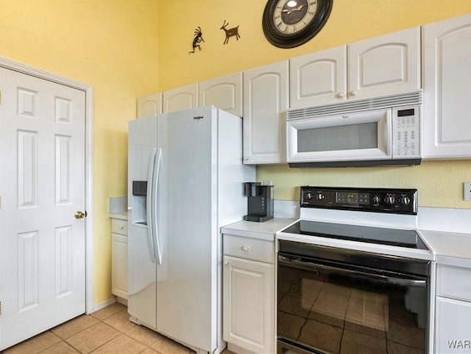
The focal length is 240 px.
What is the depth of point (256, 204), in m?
2.02
